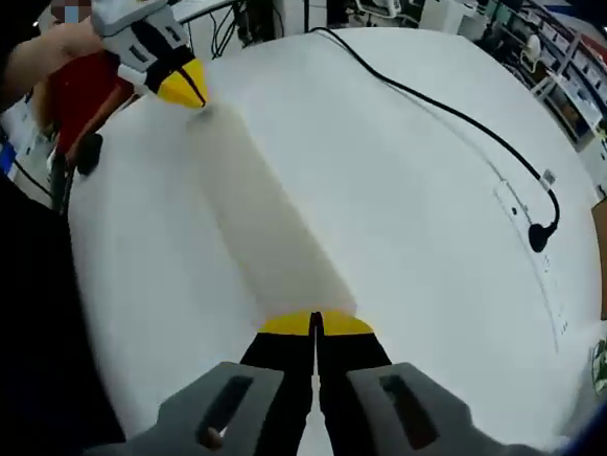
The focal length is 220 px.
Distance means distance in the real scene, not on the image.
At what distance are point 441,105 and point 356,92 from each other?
11.5cm

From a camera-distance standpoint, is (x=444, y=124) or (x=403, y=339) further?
(x=444, y=124)

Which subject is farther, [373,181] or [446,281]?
[373,181]

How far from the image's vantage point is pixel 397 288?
0.162 meters

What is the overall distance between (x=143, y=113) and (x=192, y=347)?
357 millimetres

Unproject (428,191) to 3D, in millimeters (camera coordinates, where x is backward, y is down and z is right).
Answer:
(-190, -34, 123)

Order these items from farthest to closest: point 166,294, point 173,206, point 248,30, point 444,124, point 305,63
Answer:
1. point 248,30
2. point 305,63
3. point 444,124
4. point 173,206
5. point 166,294

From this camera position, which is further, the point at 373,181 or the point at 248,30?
the point at 248,30

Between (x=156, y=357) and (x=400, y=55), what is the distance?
56.5cm

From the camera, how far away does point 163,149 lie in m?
0.226

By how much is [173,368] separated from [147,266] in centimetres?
10.1

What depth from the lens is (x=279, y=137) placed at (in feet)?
0.718

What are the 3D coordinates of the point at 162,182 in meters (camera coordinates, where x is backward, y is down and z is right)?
(-0.207, -0.048, -0.159)

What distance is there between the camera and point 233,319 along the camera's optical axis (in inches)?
6.25

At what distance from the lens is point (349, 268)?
17.0cm

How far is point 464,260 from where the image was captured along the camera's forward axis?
0.165 meters

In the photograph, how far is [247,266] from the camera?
0.568ft

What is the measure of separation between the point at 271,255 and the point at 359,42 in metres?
0.427

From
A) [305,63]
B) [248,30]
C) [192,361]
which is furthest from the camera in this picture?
[248,30]

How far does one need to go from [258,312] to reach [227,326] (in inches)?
1.18

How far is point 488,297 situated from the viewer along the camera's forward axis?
0.491 feet

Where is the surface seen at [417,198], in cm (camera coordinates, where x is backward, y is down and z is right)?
(-18.8, -2.7, 10.8)

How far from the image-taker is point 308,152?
0.689 ft
